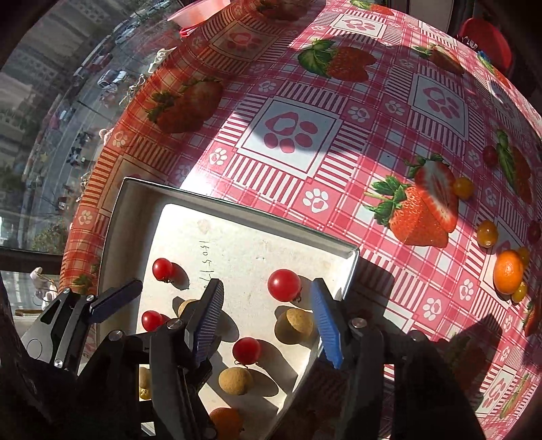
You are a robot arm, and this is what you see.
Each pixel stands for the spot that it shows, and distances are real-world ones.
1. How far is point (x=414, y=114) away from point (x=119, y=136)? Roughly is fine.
30 centimeters
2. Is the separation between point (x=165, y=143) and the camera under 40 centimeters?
Yes
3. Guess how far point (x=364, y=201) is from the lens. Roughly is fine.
14 centimeters
